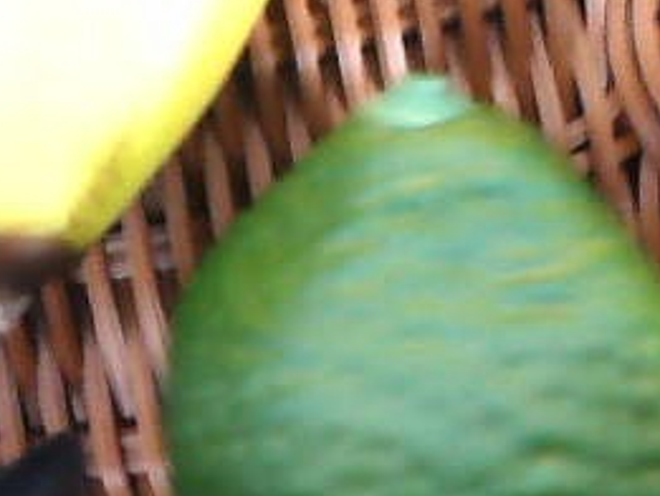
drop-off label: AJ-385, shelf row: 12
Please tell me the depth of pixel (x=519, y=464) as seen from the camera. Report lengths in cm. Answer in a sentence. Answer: Looking through the camera, pixel (x=519, y=464) is about 9.1 cm away.
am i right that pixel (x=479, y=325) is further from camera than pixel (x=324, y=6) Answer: no
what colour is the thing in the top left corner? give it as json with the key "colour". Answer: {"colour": "yellow"}
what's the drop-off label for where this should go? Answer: the drop-off label is AJ-385.
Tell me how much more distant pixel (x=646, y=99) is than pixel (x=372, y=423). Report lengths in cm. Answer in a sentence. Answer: From the camera, pixel (x=646, y=99) is more distant than pixel (x=372, y=423) by 4.6 cm.
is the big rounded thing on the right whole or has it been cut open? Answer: the part in view looks whole, with no cuts showing.
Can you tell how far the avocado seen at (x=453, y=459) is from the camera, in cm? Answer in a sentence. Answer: From the viewpoint of this photo, the avocado seen at (x=453, y=459) is 9.0 cm away.
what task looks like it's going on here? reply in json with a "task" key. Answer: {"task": "probably picking up or placing fruit in a basket"}
